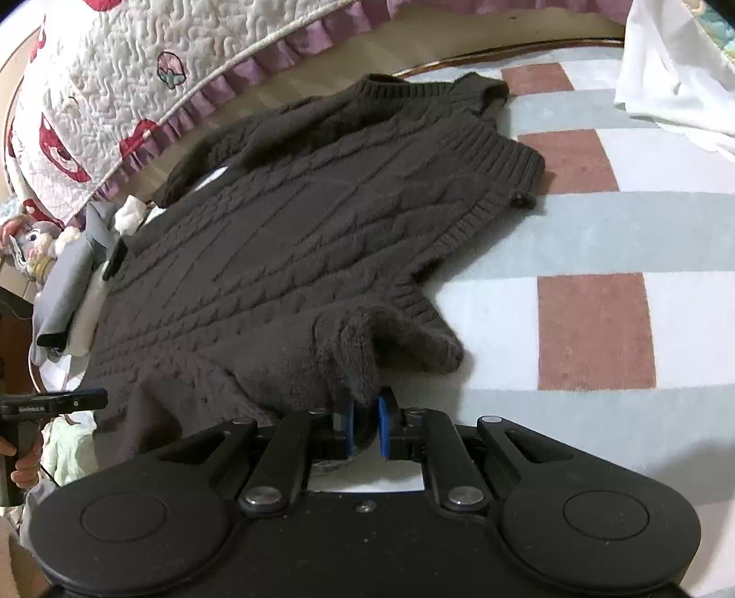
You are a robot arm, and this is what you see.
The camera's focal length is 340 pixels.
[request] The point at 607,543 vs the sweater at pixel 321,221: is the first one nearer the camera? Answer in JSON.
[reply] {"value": true}
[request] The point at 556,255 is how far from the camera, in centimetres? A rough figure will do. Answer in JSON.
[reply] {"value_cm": 19}
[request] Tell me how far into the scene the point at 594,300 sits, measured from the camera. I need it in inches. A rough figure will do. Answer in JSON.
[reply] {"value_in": 6}
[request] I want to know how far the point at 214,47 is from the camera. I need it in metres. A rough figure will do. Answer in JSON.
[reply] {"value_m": 0.33}
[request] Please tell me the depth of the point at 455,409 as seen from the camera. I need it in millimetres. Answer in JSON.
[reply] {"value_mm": 185}
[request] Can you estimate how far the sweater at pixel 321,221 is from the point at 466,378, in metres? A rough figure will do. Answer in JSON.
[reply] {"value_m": 0.18}
